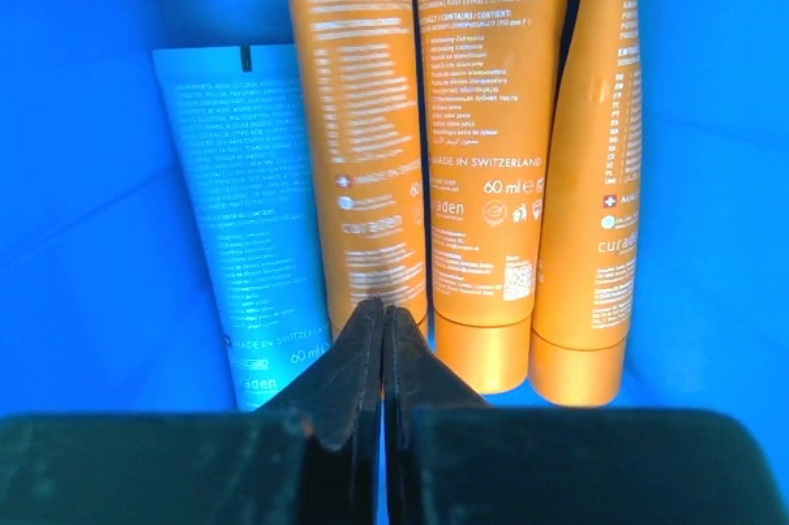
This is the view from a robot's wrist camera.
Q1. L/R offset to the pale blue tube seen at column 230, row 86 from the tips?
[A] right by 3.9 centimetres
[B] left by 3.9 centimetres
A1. B

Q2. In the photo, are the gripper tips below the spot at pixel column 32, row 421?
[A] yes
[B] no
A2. B

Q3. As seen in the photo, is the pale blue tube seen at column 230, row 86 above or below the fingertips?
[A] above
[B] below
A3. A

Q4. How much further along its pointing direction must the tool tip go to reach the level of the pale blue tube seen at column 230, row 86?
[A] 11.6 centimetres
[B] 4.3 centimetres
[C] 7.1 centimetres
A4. B

